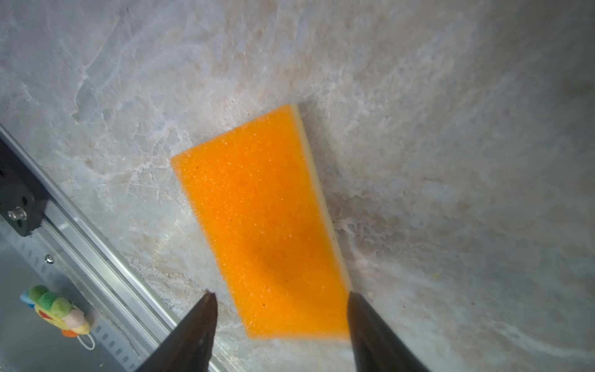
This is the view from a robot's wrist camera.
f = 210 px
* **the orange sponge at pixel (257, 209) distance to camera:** 10.5 cm
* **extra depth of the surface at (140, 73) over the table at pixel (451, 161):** 3.5 cm
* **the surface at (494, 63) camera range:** 7.7 cm
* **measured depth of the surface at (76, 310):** 21.5 cm
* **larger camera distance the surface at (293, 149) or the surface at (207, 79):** the surface at (207, 79)
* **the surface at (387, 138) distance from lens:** 9.5 cm
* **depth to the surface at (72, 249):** 20.7 cm
